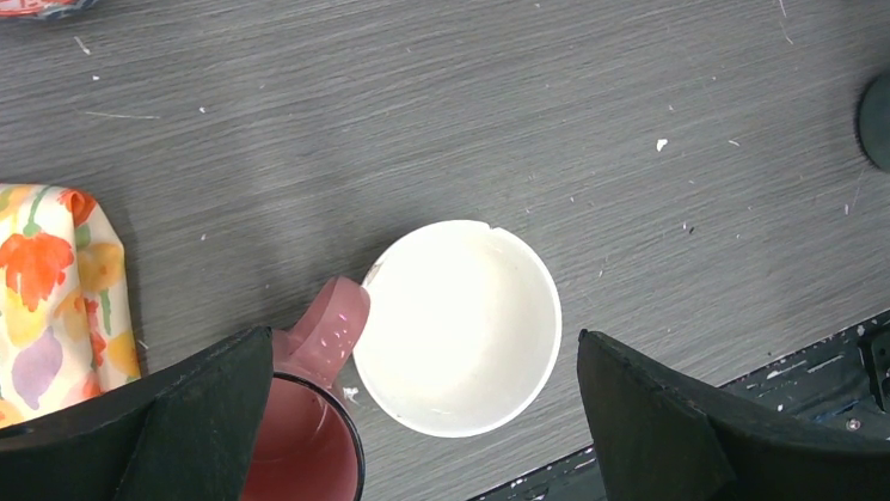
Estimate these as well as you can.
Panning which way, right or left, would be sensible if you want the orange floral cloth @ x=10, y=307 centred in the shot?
Left.
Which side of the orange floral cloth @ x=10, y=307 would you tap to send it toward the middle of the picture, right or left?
Left.
